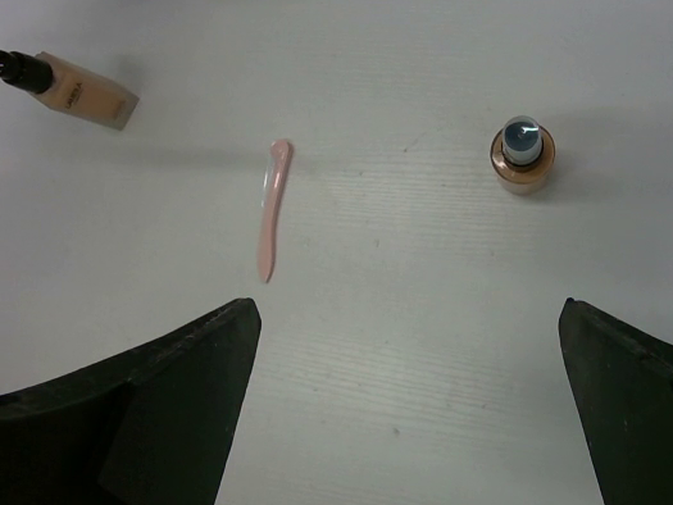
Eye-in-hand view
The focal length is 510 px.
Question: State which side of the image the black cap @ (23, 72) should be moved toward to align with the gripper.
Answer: Right.

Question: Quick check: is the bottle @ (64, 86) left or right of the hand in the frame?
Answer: Left.

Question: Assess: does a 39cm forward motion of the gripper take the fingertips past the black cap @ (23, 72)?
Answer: Yes.

